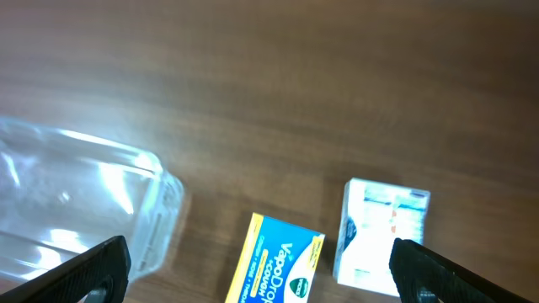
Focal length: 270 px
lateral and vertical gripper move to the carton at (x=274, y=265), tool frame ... Right 6 mm, then down 153 mm
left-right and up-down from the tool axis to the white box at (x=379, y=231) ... Right 111 mm, then down 116 mm
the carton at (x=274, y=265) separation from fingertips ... 203 mm
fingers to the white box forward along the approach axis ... 143 mm
